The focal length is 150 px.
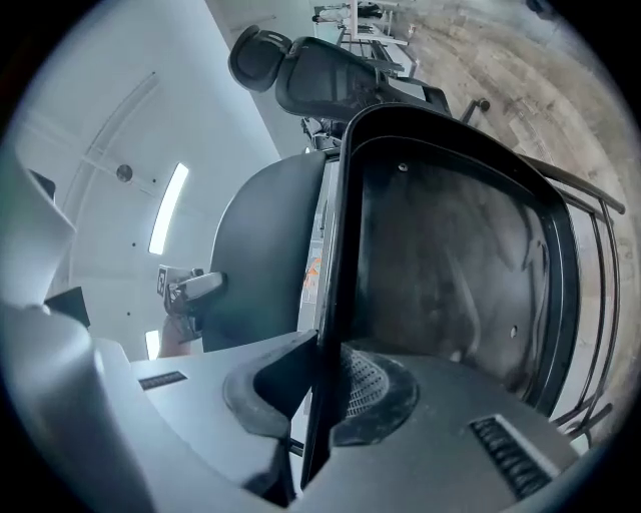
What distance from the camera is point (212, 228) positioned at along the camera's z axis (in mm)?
2937

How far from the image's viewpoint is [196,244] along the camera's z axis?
8.454 ft

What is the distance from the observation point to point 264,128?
204.7 centimetres

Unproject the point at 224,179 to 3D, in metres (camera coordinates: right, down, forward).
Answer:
(-2.303, -1.797, 2.965)

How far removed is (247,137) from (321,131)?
186.4 cm

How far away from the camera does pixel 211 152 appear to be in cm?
231.1

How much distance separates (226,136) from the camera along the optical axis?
7.055ft

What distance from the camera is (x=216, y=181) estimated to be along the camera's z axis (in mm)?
2757

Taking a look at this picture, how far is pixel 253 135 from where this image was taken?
86.90 inches

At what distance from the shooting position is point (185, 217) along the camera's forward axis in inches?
88.00

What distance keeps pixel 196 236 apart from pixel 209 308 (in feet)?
11.050

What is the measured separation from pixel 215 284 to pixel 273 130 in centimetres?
319.0

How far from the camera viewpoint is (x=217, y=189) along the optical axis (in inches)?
111.79

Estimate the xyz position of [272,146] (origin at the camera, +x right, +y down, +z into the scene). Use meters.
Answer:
(-0.964, -2.118, 2.469)

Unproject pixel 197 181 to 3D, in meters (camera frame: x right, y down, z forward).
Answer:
(-2.455, -1.461, 2.285)
